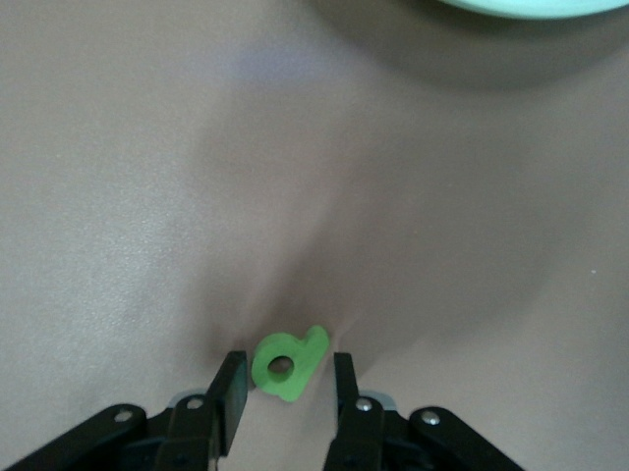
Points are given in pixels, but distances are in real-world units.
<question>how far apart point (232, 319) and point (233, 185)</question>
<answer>Best guess: 5.4 centimetres.</answer>
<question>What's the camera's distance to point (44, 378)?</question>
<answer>Somewhere near 15.2 centimetres.</answer>
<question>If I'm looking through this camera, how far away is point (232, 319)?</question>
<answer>That's 15.5 centimetres.</answer>
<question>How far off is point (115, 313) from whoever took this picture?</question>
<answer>The depth is 15.0 centimetres.</answer>
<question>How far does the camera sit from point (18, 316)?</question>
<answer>The depth is 14.7 centimetres.</answer>
